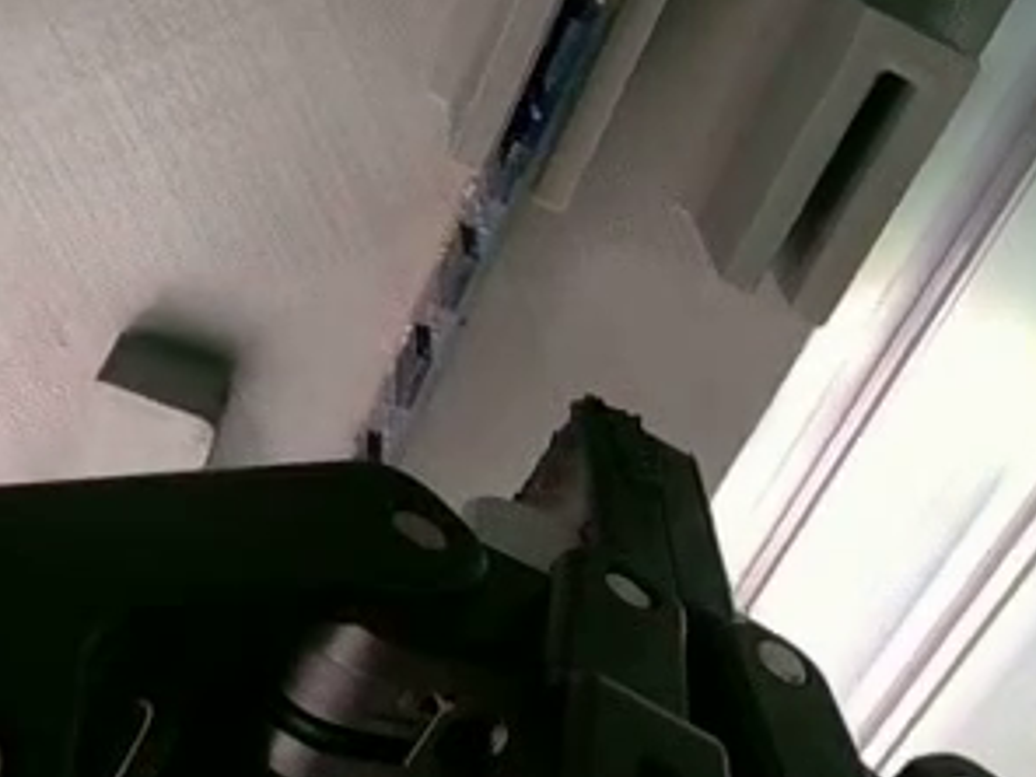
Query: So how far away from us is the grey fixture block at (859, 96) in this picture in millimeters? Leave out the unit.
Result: 156
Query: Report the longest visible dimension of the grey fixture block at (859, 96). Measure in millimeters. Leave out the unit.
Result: 34
